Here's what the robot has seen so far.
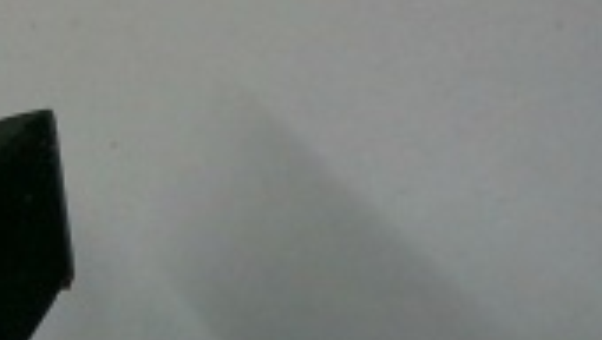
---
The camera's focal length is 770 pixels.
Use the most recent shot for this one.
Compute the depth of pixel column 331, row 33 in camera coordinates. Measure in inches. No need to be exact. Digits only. 5
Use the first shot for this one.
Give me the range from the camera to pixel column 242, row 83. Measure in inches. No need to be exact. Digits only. 5
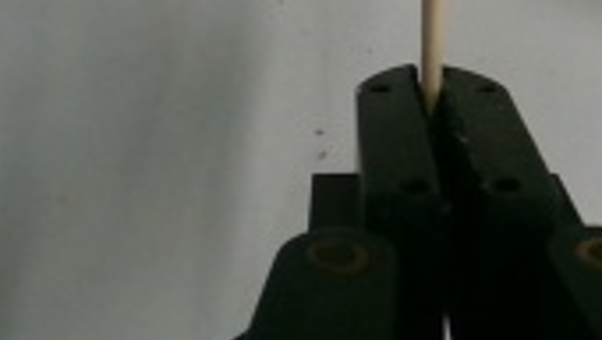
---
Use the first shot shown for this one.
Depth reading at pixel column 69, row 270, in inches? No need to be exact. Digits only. 4
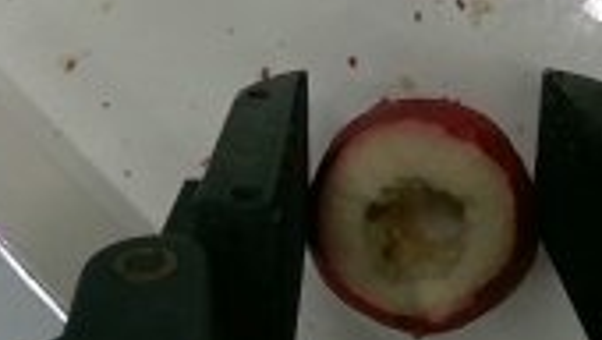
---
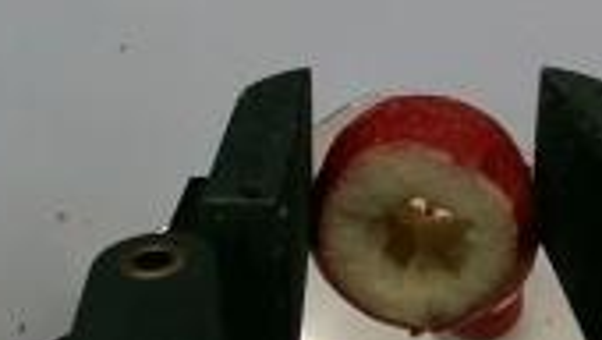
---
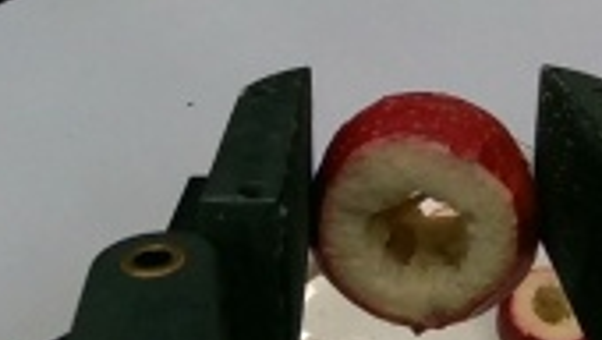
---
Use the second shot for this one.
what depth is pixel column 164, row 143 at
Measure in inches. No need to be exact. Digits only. 5
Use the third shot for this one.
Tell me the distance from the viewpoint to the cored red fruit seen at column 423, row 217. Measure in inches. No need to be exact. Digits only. 4
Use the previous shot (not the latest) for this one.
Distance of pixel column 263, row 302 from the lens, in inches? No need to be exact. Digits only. 3
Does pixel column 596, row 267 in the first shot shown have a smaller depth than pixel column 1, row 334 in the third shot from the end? yes
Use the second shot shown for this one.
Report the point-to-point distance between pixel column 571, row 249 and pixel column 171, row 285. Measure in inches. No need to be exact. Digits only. 3
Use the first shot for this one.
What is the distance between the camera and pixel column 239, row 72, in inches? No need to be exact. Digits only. 5
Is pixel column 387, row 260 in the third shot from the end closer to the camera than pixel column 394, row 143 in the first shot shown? yes
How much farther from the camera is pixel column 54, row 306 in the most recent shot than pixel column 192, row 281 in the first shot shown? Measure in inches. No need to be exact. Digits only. 8
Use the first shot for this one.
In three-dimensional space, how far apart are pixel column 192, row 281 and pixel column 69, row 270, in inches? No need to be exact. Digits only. 1
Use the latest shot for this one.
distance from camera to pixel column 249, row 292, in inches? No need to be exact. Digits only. 3
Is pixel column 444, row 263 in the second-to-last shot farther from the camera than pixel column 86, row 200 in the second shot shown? no
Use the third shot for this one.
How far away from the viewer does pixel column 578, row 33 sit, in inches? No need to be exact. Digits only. 4
